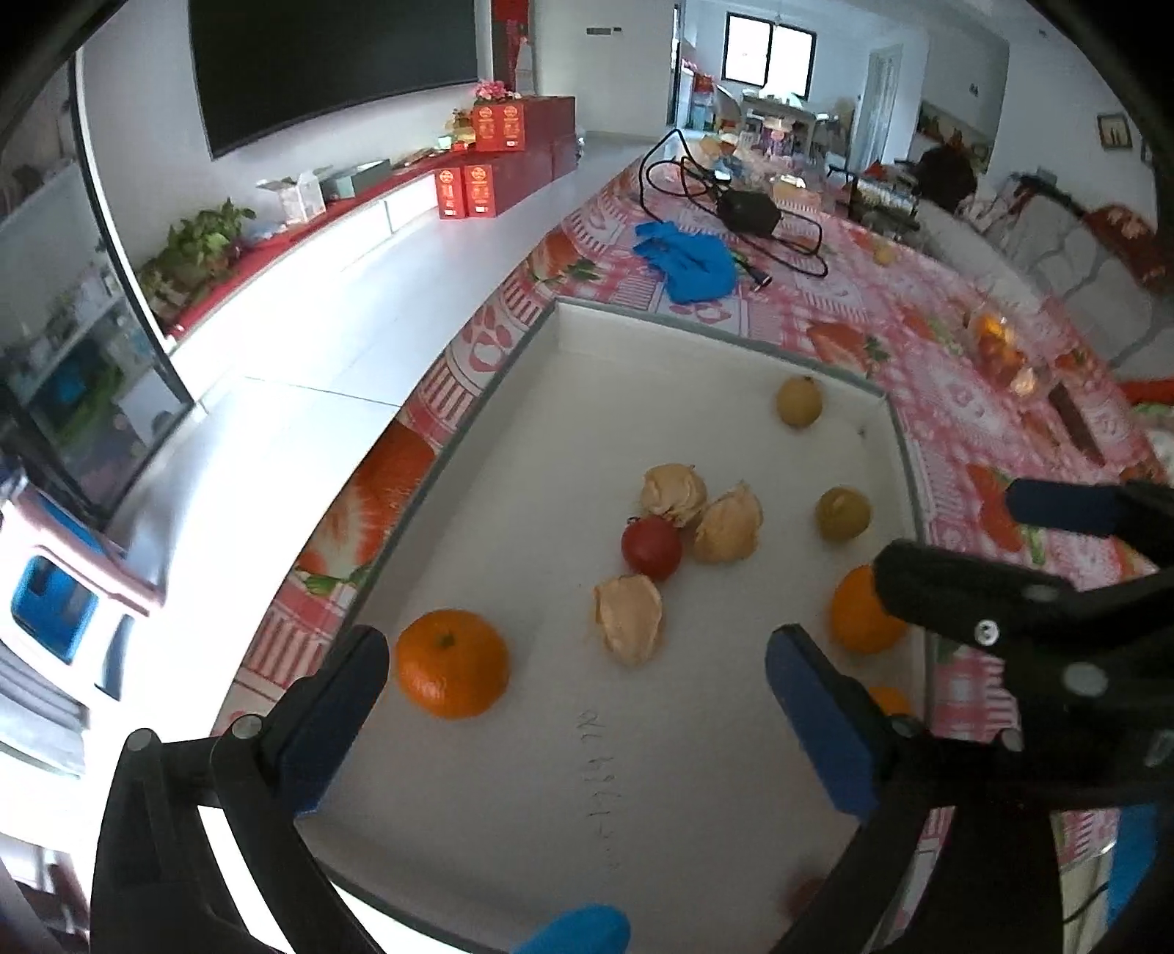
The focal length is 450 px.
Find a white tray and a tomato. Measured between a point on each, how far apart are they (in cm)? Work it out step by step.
White tray: pixel (662, 789), depth ≈ 13.0 cm
Tomato: pixel (650, 544), depth ≈ 16.4 cm
Difference across the image ≈ 8.3 cm
Depth difference = 16.4 − 13.0 = 3.4 cm
Total distance = √(difference across the image² + depth difference²) = √(8.3² + 3.4²) = 9.0 cm
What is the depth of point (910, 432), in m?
0.242
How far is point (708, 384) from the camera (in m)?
0.252
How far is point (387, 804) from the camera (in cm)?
12.2
